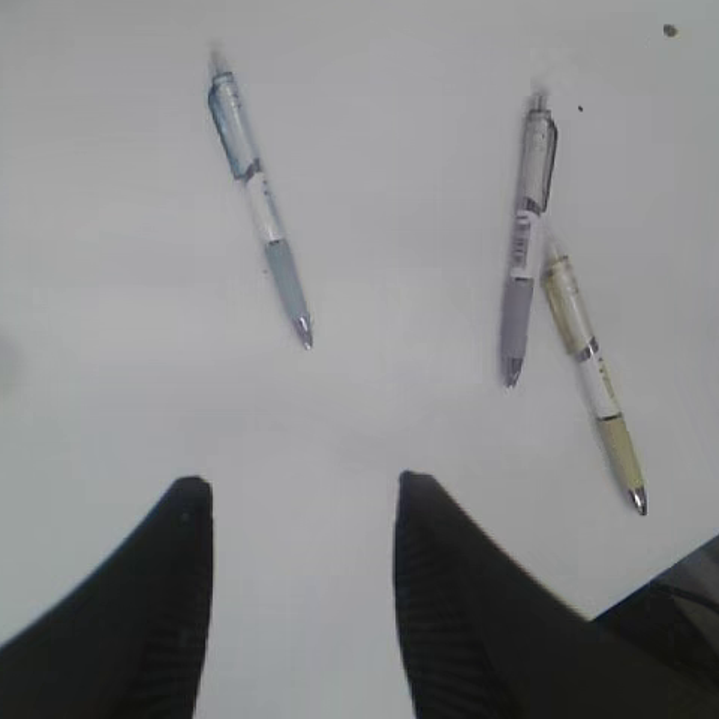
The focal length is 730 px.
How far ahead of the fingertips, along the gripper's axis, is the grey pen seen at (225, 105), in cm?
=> Estimated 26.5 cm.
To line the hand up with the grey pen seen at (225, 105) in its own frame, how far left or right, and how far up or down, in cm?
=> Shift 3.5 cm to the left and 4.9 cm up.
